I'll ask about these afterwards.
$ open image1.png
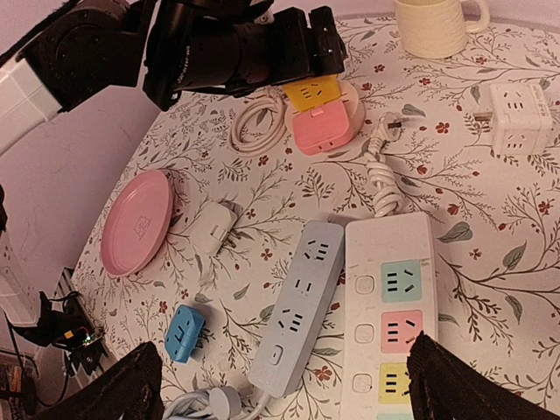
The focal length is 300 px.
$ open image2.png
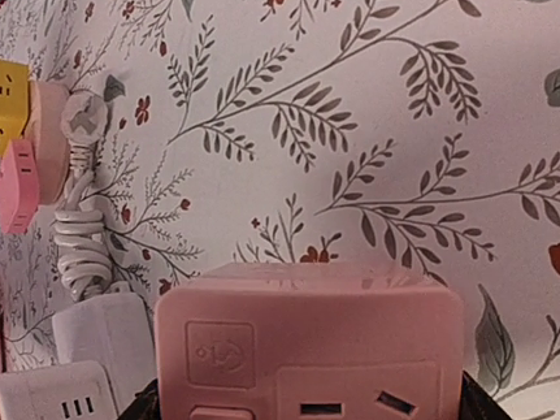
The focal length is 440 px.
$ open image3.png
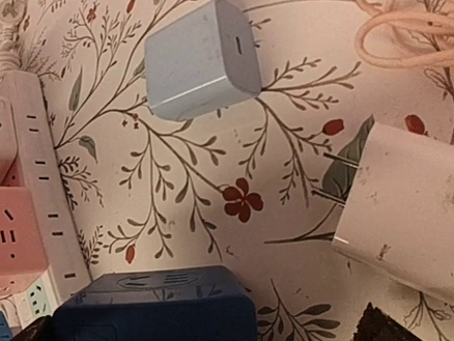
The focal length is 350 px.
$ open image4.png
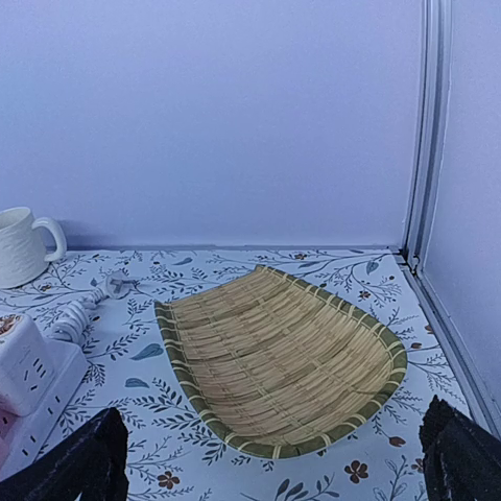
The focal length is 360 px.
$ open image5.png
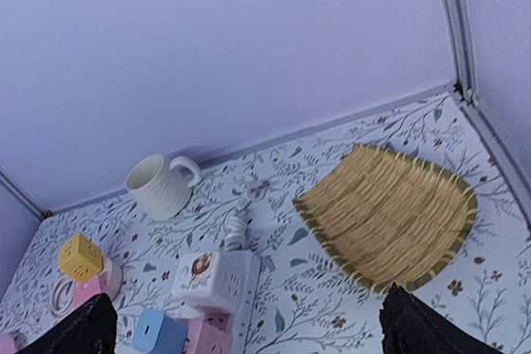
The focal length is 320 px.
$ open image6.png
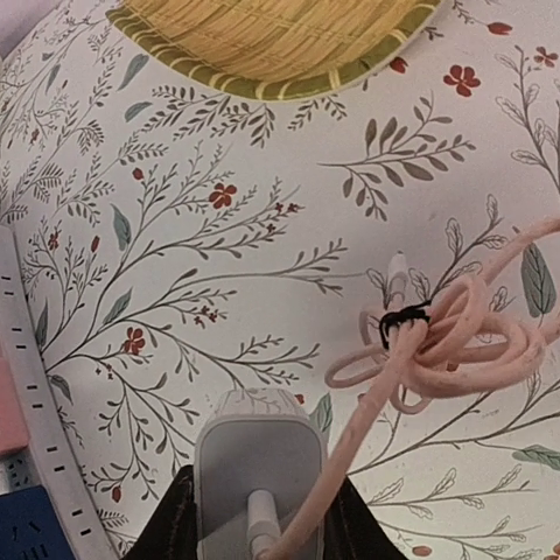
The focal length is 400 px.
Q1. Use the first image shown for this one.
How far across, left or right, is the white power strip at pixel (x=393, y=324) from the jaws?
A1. 8.9 cm to the right.

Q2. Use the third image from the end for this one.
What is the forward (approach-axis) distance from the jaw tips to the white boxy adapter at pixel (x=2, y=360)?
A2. About 6.9 cm.

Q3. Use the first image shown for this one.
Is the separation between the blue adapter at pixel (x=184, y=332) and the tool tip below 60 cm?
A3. Yes.

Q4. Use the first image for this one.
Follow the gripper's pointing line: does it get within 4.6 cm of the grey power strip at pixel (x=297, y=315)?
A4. No.

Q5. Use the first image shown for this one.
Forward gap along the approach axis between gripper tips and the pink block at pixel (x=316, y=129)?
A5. About 26.5 cm.

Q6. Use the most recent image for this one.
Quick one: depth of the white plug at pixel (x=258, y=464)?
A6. About 7.5 cm.

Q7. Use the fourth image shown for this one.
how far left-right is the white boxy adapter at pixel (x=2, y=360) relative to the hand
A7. 17.5 cm to the left.

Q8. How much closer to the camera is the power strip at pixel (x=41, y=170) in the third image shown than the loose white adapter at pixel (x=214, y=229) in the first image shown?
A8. 13.9 cm.

